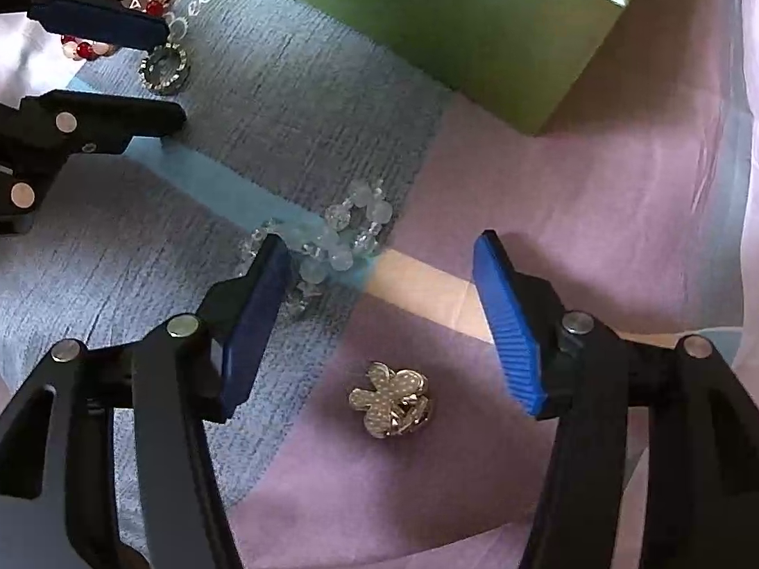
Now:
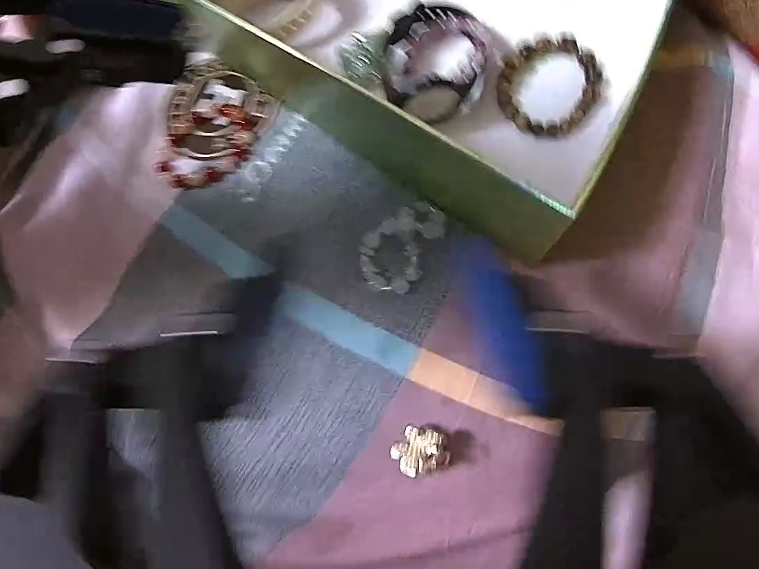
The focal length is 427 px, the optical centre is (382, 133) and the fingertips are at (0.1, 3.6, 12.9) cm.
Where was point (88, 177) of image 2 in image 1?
out of view
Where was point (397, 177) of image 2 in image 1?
[351, 24]
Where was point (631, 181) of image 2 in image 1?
[646, 41]
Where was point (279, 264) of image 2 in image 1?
[192, 139]
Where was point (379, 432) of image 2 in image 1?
[330, 373]
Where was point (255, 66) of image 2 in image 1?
out of view
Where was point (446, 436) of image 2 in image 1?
[427, 378]
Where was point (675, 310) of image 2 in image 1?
[713, 193]
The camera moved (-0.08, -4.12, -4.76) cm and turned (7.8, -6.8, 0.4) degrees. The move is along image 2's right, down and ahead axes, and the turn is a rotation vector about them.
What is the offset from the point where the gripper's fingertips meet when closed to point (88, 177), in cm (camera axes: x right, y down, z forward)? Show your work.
Match in image 1: out of view, so can't triangulate
Depth: about 23.1 cm
Right of the camera: about -19.3 cm
Down from the camera: about 2.9 cm
Offset = (right, down, depth) - fingertips = (-19.3, 2.9, 23.1) - (0.1, 3.6, 12.9) = (-19.4, -0.7, 10.2) cm
Between the fingers? no
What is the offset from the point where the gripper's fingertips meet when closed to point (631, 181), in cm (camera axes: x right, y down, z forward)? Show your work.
Match in image 1: (646, 41)
Lens distortion: too large to triangulate
Depth: about 18.2 cm
Right of the camera: about 12.2 cm
Down from the camera: about 2.3 cm
Offset = (right, down, depth) - fingertips = (12.2, 2.3, 18.2) - (0.1, 3.6, 12.9) = (12.1, -1.3, 5.3) cm
Between the fingers? no
